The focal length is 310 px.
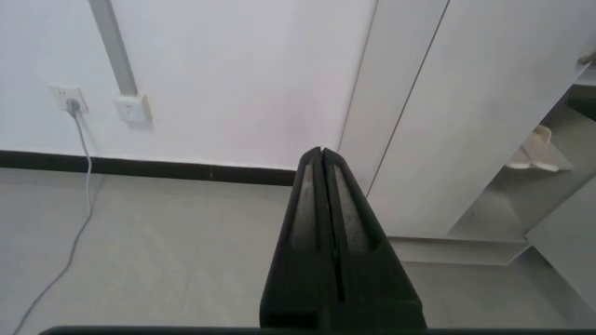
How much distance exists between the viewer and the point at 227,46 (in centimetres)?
63.4

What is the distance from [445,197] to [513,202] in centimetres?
33.6

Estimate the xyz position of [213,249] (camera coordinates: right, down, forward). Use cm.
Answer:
(-21.1, 19.7, 76.6)

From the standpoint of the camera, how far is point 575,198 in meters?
0.631

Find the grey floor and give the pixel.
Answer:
[168, 251]

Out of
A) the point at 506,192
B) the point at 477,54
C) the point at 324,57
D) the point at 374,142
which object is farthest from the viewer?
the point at 506,192

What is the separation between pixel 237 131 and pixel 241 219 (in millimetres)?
237

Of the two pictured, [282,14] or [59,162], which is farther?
[59,162]

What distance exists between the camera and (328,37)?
0.628 m

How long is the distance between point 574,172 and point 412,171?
40.2 cm

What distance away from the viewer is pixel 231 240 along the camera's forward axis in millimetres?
786

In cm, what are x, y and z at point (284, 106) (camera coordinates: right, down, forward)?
(-3.1, -15.9, 74.0)

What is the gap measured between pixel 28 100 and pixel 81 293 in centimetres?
46.6

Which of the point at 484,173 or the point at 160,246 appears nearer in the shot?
the point at 484,173

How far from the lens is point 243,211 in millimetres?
845

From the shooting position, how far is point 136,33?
24.08 inches

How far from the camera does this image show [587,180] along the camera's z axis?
2.018ft

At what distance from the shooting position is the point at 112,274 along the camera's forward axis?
27.51 inches
